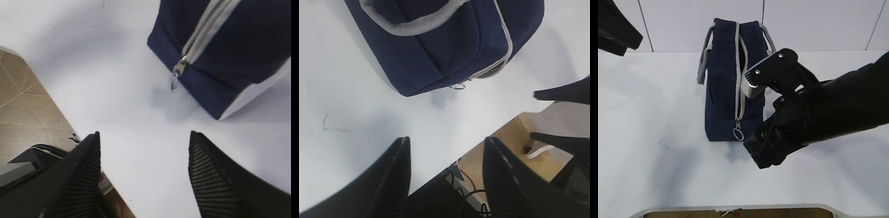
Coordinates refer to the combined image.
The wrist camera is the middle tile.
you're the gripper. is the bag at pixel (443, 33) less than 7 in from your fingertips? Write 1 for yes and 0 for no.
1
